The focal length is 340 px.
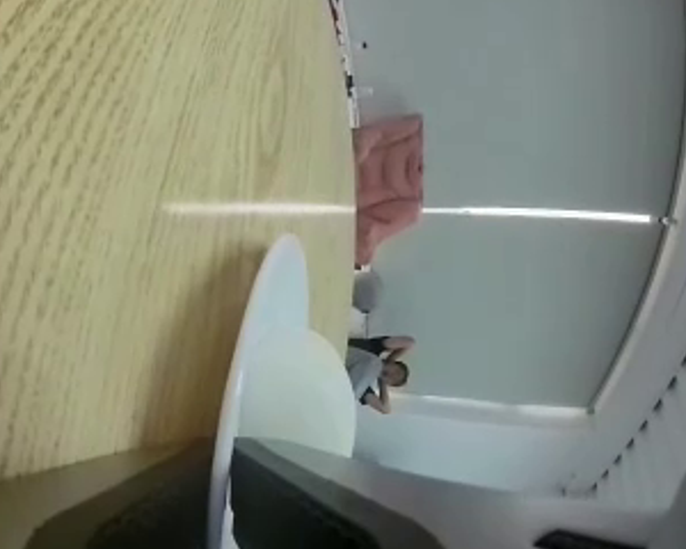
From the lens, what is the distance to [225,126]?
0.358 ft

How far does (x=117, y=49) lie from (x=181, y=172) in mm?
37

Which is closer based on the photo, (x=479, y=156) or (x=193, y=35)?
(x=193, y=35)

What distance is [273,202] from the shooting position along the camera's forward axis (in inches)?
6.26

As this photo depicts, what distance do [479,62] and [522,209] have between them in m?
0.840

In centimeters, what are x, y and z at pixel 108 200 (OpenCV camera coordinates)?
(-4.8, -1.6, 5.9)

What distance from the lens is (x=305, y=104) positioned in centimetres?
20.8

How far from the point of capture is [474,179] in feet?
6.593

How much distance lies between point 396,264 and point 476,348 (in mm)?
902

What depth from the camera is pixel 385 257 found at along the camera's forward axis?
2.322m

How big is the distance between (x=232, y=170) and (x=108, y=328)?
7.5 centimetres

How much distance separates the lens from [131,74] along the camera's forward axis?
0.062 meters

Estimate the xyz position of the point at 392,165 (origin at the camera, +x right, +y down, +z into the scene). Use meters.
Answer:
(0.277, -0.574, 1.868)

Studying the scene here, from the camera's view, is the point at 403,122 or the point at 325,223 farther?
the point at 403,122

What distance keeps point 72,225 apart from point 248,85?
0.334ft

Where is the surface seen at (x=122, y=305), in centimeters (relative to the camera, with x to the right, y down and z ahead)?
(-4.8, 0.7, 6.6)

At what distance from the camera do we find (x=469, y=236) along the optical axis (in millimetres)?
2177

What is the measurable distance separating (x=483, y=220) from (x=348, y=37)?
1.273m

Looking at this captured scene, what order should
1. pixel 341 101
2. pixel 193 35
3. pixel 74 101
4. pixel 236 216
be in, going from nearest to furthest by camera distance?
1. pixel 74 101
2. pixel 193 35
3. pixel 236 216
4. pixel 341 101

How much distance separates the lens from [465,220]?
7.001 feet

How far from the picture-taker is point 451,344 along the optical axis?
2.588m

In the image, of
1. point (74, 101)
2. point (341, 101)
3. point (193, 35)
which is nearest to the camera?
point (74, 101)

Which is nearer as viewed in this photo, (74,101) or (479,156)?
(74,101)
